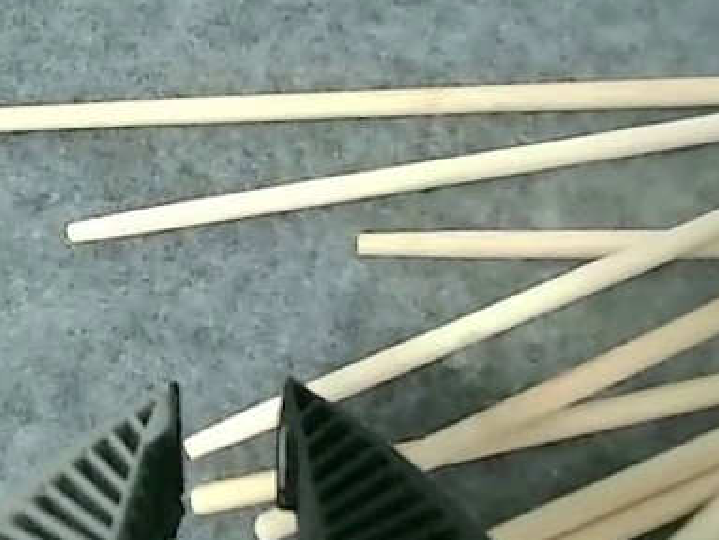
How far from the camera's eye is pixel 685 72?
0.579ft

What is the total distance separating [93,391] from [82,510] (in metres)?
0.069

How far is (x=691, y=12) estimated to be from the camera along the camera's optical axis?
0.181 meters

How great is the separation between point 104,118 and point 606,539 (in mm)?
124

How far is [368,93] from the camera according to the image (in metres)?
0.175

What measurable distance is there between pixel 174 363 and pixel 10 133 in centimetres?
6.4

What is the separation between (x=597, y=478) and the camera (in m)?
0.152

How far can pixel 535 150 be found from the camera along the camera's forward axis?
0.556 ft

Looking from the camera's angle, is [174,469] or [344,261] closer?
[174,469]

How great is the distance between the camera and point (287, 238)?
0.168m

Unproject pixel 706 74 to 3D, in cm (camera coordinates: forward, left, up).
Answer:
(17.6, -6.6, 3.7)

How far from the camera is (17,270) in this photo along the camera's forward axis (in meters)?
0.169

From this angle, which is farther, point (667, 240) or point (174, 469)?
point (667, 240)

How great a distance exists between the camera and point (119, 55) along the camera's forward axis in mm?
182

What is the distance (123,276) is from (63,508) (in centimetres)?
7.9

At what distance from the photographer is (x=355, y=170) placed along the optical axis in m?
0.172

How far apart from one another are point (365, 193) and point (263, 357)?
3.7 centimetres

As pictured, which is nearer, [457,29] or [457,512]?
[457,512]

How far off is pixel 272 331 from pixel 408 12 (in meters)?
0.072

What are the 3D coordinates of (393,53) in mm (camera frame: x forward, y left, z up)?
(179, -7, 44)

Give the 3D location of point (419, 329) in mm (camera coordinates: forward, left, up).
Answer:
(162, -11, -11)
